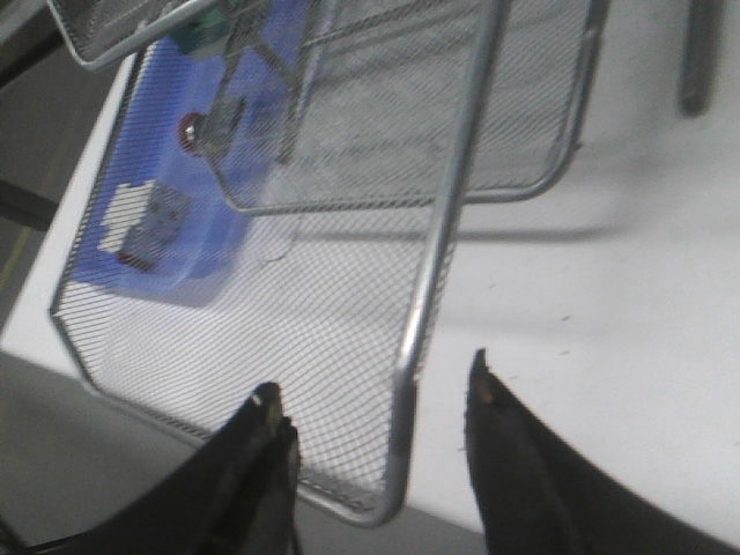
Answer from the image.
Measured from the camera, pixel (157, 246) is 49.9 cm away.
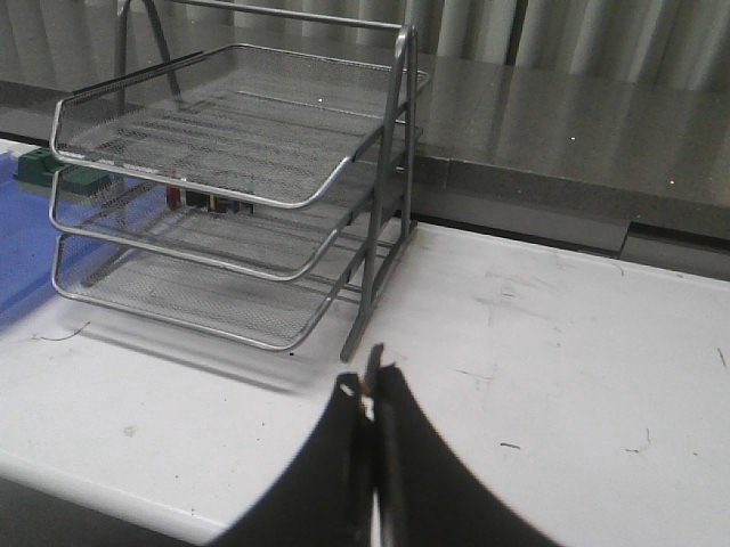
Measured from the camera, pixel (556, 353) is 54.0 cm away.
